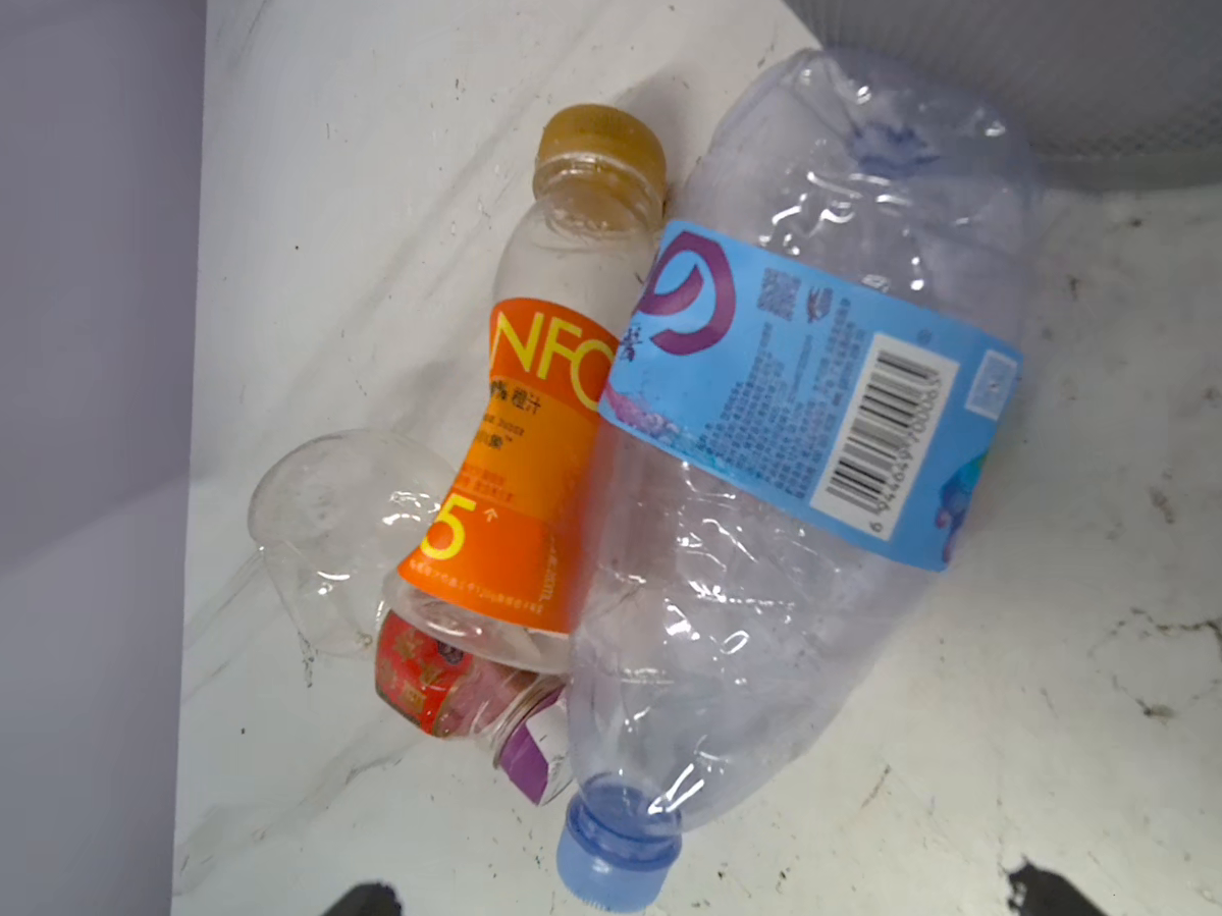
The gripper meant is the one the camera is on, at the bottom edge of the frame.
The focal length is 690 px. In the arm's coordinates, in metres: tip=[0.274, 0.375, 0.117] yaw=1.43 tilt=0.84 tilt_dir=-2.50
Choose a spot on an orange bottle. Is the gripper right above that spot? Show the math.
Orange bottle: pixel (539, 435)
Going straight down, the gripper lands at: (935, 763)
Gap right in the picture ~ -0.076 m
Gap up in the picture ~ 0.077 m
Picture right, in the arm's axes = (cos(yaw), sin(yaw)) = (cos(1.43), sin(1.43)) = (0.140, 0.990)
Picture up, in the arm's axes = (-sin(yaw), cos(yaw)) = (-0.990, 0.140)
Move = gap right * picture right + gap up * picture up = -0.076 * (0.140, 0.990) + 0.077 * (-0.990, 0.140) = (-0.087, -0.064) m
Target = tip + move = (0.274, 0.375) + (-0.087, -0.064) = (0.187, 0.311) m
Length of the move = sqrt((-0.087)**2 + (-0.064)**2) = 0.108 m
Lined up (within 0.02 m)? 0.108 >= 0.02, so no
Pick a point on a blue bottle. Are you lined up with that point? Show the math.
Blue bottle: pixel (790, 435)
Going straight down, the gripper lands at: (935, 763)
Gap right in the picture ~ -0.015 m
Gap up in the picture ~ 0.073 m
Picture right, in the arm's axes = (cos(yaw), sin(yaw)) = (cos(1.43), sin(1.43)) = (0.140, 0.990)
Picture up, in the arm's axes = (-sin(yaw), cos(yaw)) = (-0.990, 0.140)
Move = gap right * picture right + gap up * picture up = -0.015 * (0.140, 0.990) + 0.073 * (-0.990, 0.140) = (-0.074, -0.005) m
Target = tip + move = (0.274, 0.375) + (-0.074, -0.005) = (0.200, 0.370) m
Length of the move = sqrt((-0.074)**2 + (-0.005)**2) = 0.074 m
Lined up (within 0.02 m)? 0.074 >= 0.02, so no
